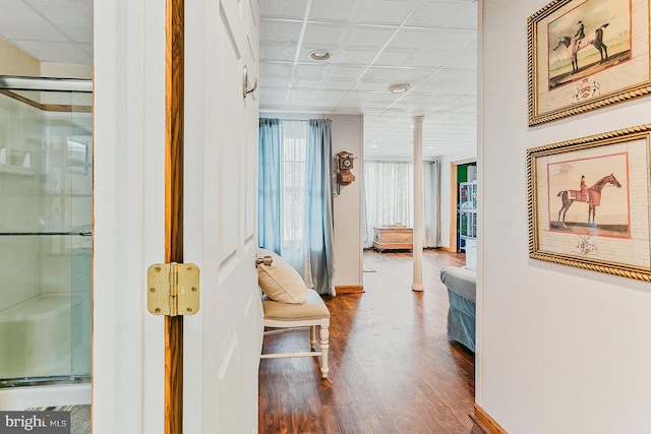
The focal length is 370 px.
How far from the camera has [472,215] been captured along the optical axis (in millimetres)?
8914

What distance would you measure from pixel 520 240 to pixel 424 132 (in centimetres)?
513

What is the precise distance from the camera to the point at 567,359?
56.1 inches

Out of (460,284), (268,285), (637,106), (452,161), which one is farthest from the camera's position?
(452,161)

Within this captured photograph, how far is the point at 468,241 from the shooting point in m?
6.79

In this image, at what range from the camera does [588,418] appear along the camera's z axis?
1.33 m

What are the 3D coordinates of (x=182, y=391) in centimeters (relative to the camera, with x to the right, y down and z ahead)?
(-26, 32, 68)

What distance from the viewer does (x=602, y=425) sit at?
4.19 ft

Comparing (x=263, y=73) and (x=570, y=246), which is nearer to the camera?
(x=570, y=246)

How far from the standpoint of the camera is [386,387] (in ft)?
8.04

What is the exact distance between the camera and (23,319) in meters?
0.89

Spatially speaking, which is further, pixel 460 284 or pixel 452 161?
pixel 452 161

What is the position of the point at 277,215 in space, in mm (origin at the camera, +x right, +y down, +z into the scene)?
(-652, -14, 4957)

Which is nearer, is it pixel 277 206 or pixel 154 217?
pixel 154 217

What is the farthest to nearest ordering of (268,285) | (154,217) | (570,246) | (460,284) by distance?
(460,284), (268,285), (570,246), (154,217)

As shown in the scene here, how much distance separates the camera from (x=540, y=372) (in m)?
1.56

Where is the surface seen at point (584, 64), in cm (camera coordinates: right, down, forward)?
(93, -55, 132)

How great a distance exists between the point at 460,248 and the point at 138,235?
960 centimetres

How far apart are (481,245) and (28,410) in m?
1.92

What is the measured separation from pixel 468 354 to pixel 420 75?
8.47ft

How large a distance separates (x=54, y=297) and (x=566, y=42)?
6.10 ft

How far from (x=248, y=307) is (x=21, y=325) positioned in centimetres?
61

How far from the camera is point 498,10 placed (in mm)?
1842
